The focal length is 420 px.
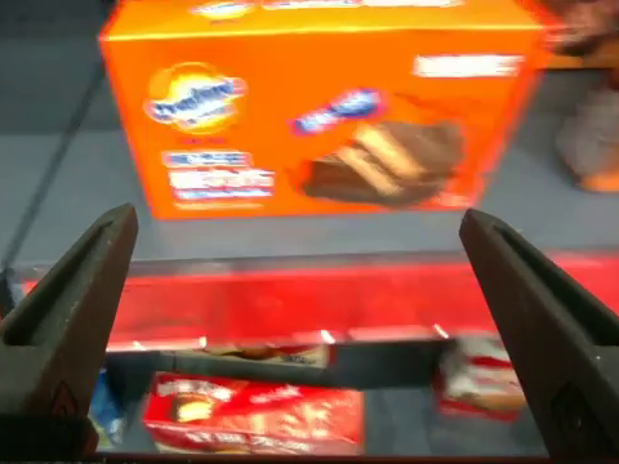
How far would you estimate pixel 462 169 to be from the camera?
0.729ft

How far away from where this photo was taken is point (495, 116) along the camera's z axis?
20.0 cm

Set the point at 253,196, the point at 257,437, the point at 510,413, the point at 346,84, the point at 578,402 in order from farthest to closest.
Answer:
1. the point at 510,413
2. the point at 257,437
3. the point at 253,196
4. the point at 346,84
5. the point at 578,402

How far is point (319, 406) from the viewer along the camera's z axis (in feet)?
1.541

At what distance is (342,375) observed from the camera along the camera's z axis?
61.0 centimetres

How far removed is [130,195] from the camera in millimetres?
243

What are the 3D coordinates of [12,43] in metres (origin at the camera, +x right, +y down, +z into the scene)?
(-0.280, -0.179, 0.371)

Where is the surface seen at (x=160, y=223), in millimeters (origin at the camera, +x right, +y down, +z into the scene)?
(-83, -5, 228)

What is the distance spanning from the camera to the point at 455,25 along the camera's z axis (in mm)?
169

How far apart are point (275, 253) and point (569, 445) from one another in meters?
0.151

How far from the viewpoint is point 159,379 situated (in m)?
0.476

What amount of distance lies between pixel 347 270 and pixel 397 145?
66mm

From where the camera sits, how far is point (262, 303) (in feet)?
0.702

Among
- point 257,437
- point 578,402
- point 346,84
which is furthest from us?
point 257,437

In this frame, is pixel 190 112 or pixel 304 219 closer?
pixel 190 112

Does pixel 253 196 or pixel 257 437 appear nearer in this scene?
pixel 253 196

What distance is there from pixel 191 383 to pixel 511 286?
449 millimetres

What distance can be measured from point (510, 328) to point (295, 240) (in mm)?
132

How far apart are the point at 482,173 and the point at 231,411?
37.3 cm

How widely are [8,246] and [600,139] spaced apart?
12.91 inches

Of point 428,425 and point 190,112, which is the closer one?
point 190,112

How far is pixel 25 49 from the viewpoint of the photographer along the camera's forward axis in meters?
0.364

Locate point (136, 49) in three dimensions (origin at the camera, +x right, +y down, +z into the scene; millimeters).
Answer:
(-69, -72, 160)
